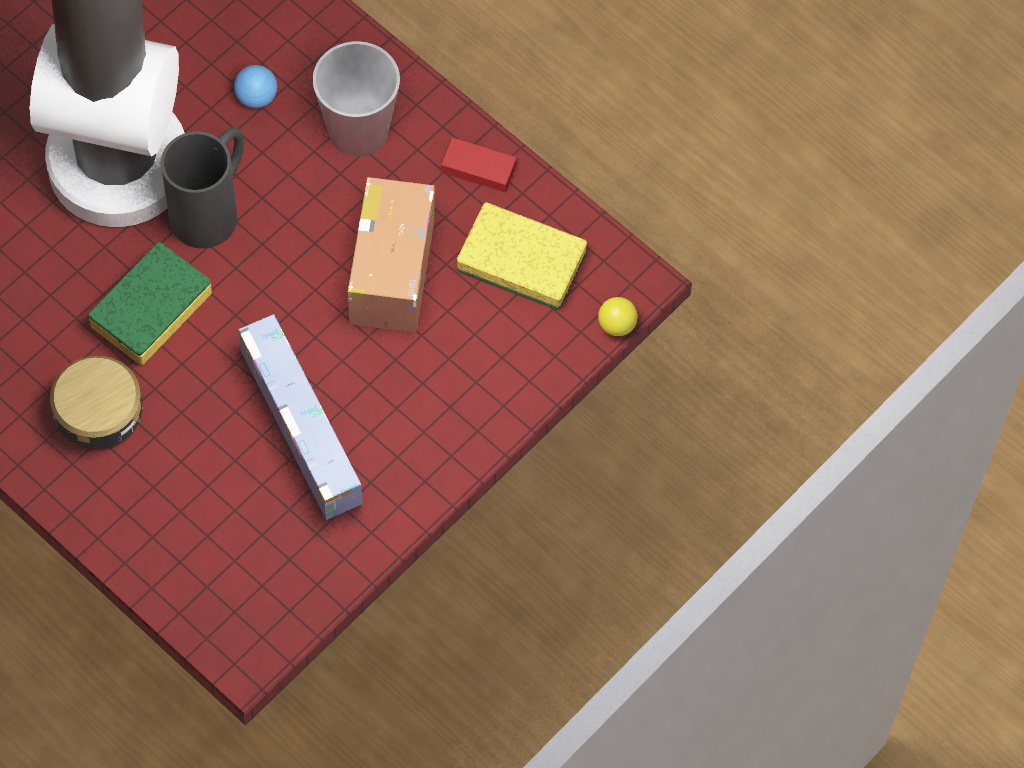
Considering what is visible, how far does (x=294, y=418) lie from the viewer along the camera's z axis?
3111 millimetres

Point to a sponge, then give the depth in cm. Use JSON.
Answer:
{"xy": [521, 256], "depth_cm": 321.4}

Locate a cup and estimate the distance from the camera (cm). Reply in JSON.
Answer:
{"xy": [357, 95], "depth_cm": 329.2}

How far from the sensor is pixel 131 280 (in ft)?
10.473

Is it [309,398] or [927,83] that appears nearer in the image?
[309,398]

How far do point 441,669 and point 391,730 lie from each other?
0.304 feet

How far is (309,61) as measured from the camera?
3331mm

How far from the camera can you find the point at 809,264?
4029 millimetres

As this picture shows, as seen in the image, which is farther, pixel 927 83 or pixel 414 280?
pixel 927 83

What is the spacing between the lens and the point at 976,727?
12.405ft

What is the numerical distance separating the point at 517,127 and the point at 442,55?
138mm

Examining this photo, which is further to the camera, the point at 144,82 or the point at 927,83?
the point at 927,83

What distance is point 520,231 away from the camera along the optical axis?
3.226m

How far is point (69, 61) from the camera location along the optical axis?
305.3 cm

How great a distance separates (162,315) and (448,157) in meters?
0.327

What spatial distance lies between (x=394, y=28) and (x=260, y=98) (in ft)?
2.963

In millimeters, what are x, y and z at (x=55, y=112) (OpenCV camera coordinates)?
(-425, -253, 3101)

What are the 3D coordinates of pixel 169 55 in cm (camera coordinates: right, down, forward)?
(-32.1, -30.8, 311.6)

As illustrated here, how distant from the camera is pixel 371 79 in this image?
10.716ft
